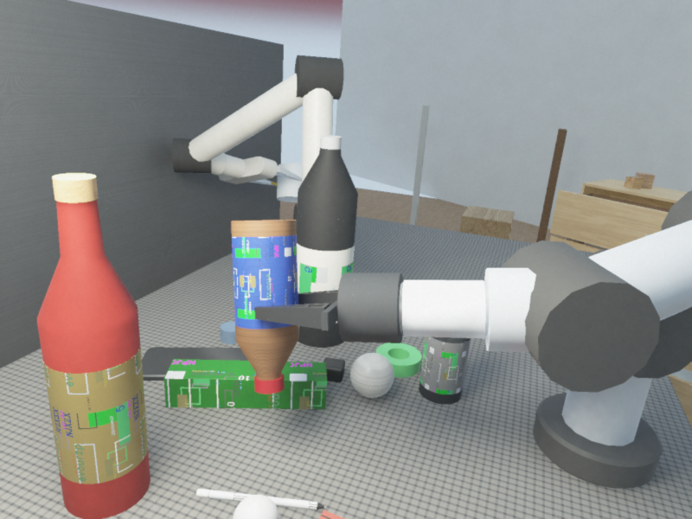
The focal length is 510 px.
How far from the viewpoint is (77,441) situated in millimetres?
428

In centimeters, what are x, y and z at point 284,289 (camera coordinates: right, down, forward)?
(-5.9, 2.9, 48.7)

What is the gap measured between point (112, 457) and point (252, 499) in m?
0.127

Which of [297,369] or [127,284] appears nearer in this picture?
[297,369]

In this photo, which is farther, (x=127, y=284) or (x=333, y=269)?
(x=127, y=284)

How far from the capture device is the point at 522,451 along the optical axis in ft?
1.907

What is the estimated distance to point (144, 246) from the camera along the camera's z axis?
3.583ft

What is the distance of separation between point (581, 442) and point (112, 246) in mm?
876

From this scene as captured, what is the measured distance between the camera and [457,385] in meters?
0.652

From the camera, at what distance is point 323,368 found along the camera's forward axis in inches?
25.26

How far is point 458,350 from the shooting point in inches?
24.94

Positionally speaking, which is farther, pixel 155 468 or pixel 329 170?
pixel 329 170

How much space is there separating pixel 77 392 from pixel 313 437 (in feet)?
0.867

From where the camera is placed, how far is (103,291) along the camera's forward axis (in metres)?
0.407

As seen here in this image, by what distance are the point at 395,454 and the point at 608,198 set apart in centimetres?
142.3

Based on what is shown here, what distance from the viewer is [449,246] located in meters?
1.331

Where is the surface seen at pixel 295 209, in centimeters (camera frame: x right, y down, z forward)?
(-9.4, -9.2, 94.5)
